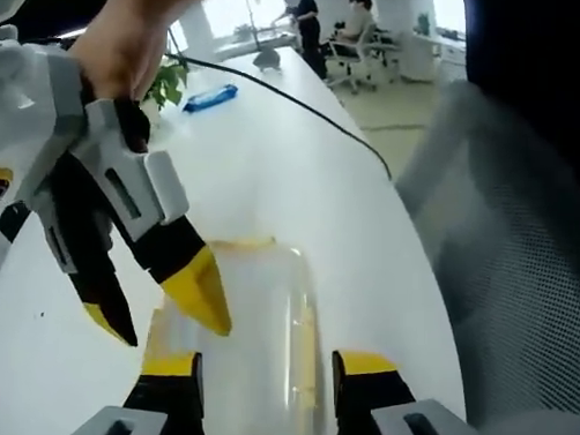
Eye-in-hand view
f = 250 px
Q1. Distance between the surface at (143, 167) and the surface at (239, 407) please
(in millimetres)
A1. 194 mm

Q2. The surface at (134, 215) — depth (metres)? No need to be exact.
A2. 0.09 m

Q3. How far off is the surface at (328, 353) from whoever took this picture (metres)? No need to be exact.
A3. 0.18 m

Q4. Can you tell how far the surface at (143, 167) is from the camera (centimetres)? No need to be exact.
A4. 8 cm

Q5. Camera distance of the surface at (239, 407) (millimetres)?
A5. 156 mm

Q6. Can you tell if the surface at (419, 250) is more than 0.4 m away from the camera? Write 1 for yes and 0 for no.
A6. 0

